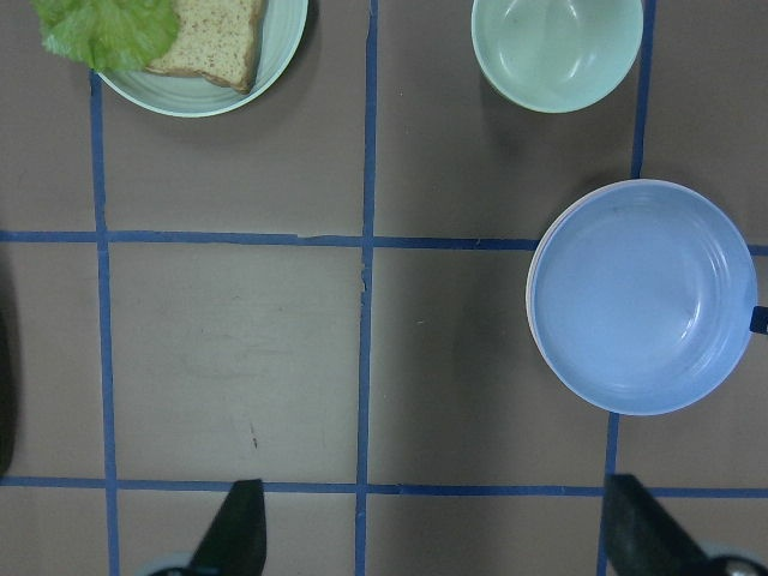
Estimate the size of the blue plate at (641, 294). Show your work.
Real span ≈ 20.1 cm
Edges: (560, 379), (725, 214)
Apparent span = sqrt((725 - 560)^2 + (379 - 214)^2) = 233 px
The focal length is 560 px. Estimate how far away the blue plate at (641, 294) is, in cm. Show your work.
Depth = focal length * real span / apparent span = 560 * 20.1 / 233 = 48.3 cm
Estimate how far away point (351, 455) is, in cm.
53.5
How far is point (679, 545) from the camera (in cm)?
11.1
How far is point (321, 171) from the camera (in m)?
0.500
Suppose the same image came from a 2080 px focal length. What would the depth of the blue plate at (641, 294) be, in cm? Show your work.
Depth = focal length * real span / apparent span = 2080 * 20.1 / 233 = 179.4 cm
